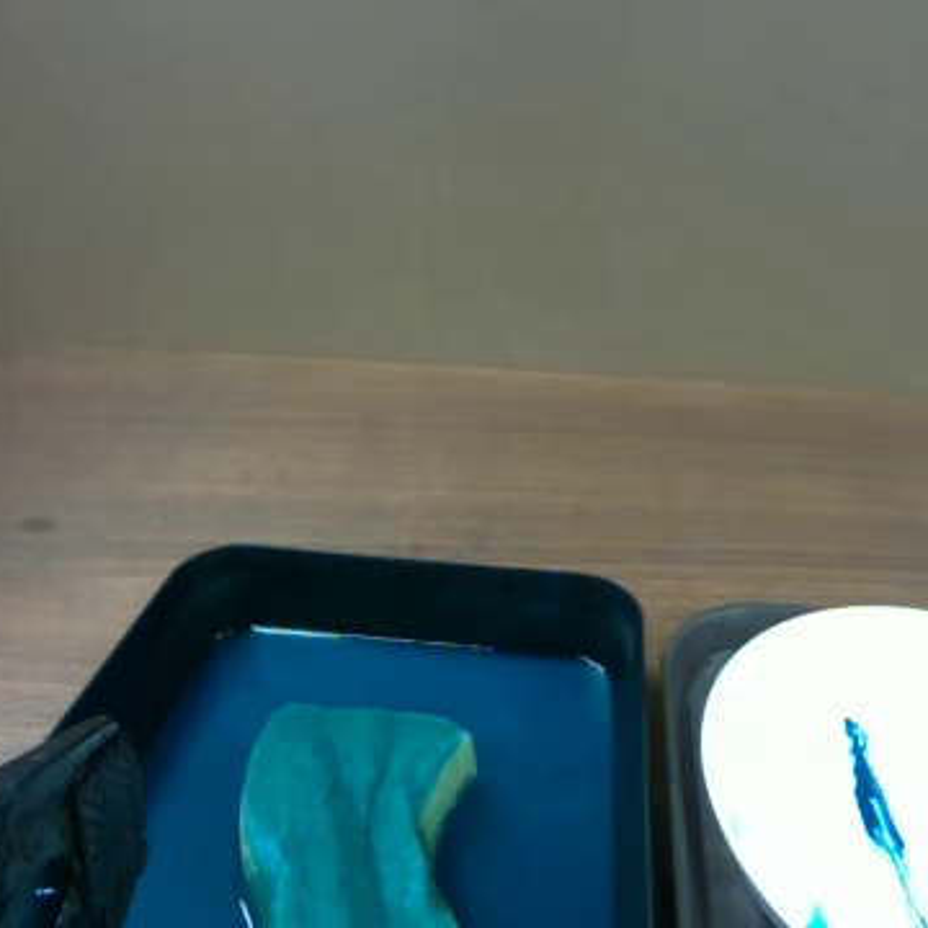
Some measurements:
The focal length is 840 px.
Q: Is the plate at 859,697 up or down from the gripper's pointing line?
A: Down
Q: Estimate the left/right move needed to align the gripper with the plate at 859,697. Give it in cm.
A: Right by 12.1 cm
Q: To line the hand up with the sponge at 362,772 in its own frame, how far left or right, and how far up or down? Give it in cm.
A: Left by 6.2 cm; down by 12.9 cm
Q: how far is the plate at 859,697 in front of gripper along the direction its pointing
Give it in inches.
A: 7.6 in
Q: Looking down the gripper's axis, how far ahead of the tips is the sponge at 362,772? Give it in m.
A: 0.122 m
